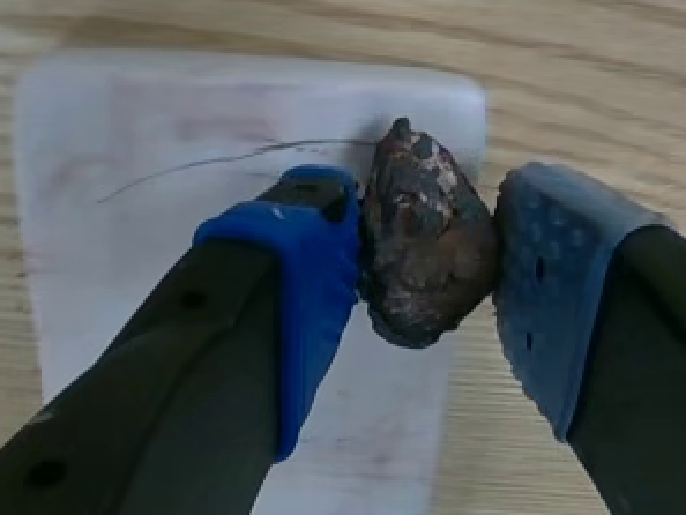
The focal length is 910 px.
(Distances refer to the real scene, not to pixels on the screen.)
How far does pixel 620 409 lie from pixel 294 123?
2.08 inches

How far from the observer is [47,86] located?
11.4 centimetres

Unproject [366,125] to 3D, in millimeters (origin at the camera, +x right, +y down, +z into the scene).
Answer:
(3, -17, 116)

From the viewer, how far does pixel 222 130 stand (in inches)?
4.56

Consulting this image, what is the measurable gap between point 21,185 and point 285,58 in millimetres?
39

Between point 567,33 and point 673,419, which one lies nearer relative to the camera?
point 673,419

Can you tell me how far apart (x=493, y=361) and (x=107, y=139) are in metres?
0.074

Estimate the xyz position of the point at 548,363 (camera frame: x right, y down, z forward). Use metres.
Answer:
(0.027, 0.014, 0.122)

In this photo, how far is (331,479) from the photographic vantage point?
149mm

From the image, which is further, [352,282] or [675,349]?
[352,282]

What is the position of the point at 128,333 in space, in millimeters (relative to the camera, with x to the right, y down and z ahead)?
(-22, 8, 95)

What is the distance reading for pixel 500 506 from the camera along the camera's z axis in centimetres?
17.2

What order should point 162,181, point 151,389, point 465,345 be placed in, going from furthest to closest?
point 465,345 > point 162,181 > point 151,389

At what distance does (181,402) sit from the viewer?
85 millimetres

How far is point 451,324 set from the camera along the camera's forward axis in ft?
0.441

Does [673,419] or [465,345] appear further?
[465,345]

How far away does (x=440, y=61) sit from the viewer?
125 mm

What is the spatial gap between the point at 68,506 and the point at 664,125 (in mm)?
96

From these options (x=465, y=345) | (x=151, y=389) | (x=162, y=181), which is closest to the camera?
(x=151, y=389)

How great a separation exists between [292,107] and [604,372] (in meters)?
0.050

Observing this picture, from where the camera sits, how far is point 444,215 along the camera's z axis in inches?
4.99

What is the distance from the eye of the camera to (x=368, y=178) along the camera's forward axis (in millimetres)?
120

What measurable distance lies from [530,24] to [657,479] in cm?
6.0
